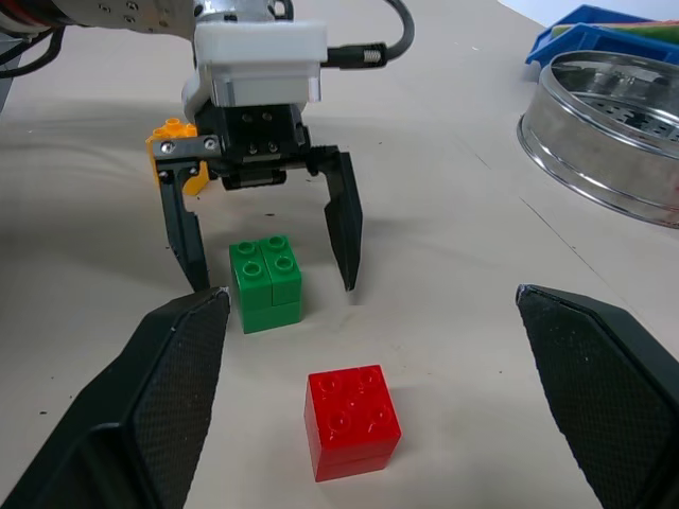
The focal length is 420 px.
In the real scene, the surface at (243, 135) and the surface at (390, 255) are separated by 5 in, point to point.
The surface at (555, 172) is at a depth of 14 in.
The z-distance from the camera to the surface at (76, 183) is 11 in.
The camera is separated from the surface at (390, 255) by 10 in.
The distance from the camera to the surface at (243, 135) is 8 in.
The distance from the camera to the surface at (239, 64) comes out to 6 in.
Given the surface at (187, 27) and the surface at (376, 369), the farther one from the lens is the surface at (187, 27).
The surface at (555, 172) and the surface at (76, 183) are 15 in apart.
